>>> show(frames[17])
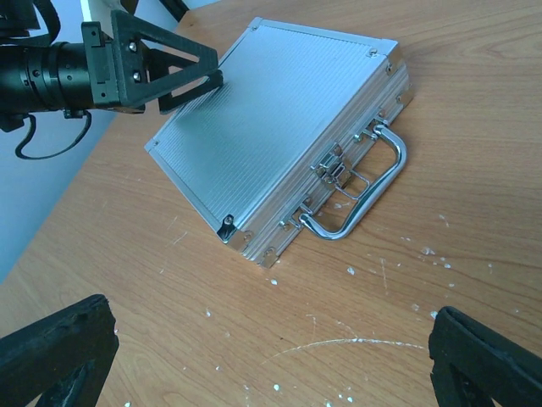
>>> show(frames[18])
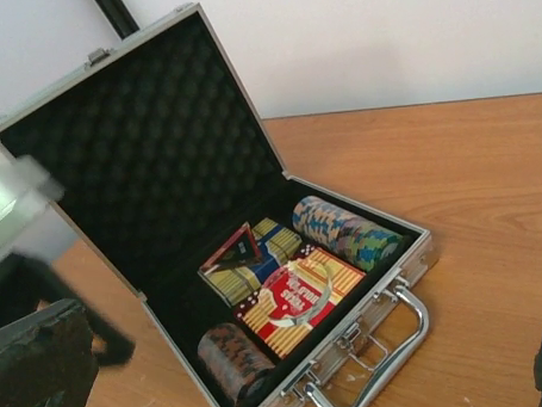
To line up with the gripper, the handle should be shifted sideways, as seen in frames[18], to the left.
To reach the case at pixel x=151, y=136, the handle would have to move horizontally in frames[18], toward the left.
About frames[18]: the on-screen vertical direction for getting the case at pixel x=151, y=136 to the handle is down
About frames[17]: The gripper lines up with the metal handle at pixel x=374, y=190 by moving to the right.
